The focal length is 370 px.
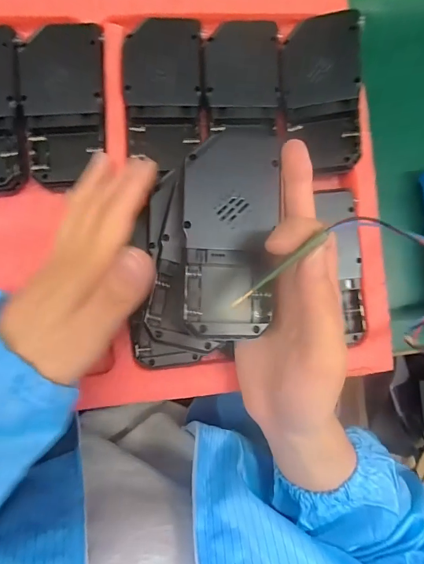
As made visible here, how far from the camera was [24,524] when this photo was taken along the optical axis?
23.9 cm

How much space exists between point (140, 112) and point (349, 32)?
165 mm

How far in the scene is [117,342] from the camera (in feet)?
0.84

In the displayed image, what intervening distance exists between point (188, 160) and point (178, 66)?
0.363ft

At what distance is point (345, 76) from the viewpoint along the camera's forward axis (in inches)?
10.48

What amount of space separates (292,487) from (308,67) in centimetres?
31.0

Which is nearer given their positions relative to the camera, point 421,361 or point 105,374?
point 105,374

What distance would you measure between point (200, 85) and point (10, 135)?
0.463ft

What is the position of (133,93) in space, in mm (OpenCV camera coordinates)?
(-56, -136, 264)

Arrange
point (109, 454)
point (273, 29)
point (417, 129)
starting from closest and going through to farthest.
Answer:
1. point (273, 29)
2. point (109, 454)
3. point (417, 129)

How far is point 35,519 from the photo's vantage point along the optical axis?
24.4cm

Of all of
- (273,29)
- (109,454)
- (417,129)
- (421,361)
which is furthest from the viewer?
(421,361)

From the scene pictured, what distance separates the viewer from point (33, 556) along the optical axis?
218mm

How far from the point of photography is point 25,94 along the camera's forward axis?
0.841 feet

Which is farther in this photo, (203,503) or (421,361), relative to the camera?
(421,361)

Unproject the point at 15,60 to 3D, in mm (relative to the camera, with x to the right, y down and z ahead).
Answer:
(-139, -156, 258)

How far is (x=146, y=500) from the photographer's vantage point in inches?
10.99

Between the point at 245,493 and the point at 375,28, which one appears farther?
the point at 375,28

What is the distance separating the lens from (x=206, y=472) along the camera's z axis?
271mm

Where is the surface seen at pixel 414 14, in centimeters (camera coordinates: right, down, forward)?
(18.8, -24.9, 34.0)

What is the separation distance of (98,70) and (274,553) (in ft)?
1.15

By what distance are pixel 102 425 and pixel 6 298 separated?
9.13 inches

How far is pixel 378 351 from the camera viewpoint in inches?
10.91
